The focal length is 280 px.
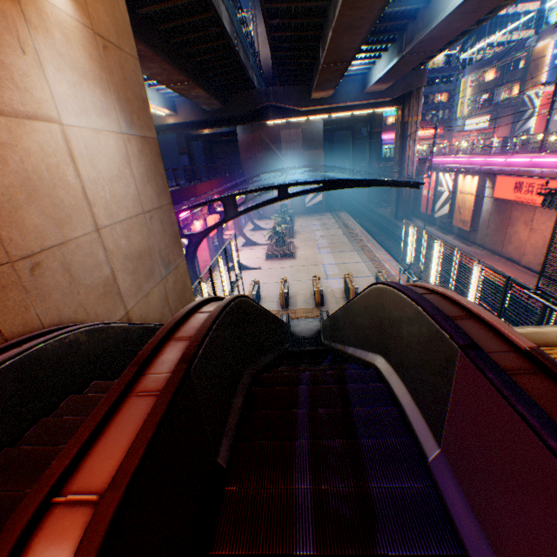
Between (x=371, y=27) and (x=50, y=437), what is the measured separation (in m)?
19.0

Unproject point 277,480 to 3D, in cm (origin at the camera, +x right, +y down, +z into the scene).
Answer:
(-1, 142, 195)

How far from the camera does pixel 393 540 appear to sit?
1596 mm

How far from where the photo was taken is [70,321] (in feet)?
12.5

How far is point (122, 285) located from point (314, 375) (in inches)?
148

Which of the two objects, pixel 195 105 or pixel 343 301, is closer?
pixel 343 301

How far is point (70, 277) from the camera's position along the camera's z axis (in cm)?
385

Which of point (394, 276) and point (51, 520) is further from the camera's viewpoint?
point (394, 276)

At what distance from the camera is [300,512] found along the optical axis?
1.77 metres

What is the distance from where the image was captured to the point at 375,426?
7.66 feet

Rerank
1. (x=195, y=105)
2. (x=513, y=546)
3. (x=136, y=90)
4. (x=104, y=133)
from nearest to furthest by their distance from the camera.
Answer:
1. (x=513, y=546)
2. (x=104, y=133)
3. (x=136, y=90)
4. (x=195, y=105)

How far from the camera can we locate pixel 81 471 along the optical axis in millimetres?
1191

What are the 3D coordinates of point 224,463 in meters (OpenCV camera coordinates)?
(-0.40, 1.36, 2.05)

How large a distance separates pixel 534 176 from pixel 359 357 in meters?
20.8

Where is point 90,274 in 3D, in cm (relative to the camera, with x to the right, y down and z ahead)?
(-284, -6, 422)

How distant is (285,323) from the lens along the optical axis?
34.6ft

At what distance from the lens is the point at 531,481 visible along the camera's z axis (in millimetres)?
1105

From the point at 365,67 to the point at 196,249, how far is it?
75.5 feet

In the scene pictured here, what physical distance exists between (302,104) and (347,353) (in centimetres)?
3143

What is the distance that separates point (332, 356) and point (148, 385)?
608 centimetres

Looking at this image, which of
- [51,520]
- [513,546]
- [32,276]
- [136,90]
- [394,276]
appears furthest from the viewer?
[394,276]

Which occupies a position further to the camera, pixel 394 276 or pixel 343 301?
pixel 394 276

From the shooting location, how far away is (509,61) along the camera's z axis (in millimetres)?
35875
